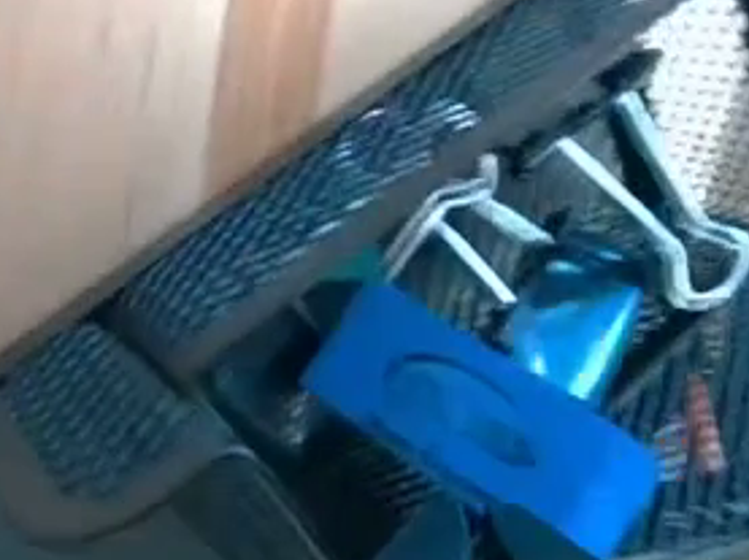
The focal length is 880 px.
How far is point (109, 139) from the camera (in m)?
0.12
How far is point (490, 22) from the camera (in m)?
0.14
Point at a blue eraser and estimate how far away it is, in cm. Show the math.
Pixel: (482, 426)
Edge pixels: (334, 336), (635, 518)
Size in the image = √((635 - 334)² + (518 - 336)²) = 352 px
Actual size ≈ 4.6 cm
Depth = focal length × actual size / size in the image = 880 × 4.6 / 352 = 11.5 cm
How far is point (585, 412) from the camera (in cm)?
11.2
